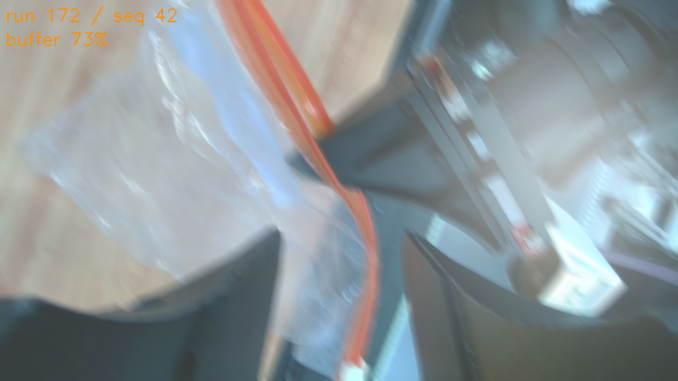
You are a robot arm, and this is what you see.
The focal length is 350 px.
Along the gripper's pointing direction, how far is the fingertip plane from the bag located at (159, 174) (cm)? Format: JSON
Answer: {"result_cm": 13.8}
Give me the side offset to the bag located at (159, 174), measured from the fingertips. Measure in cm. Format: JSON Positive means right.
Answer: {"right_cm": -17.5}
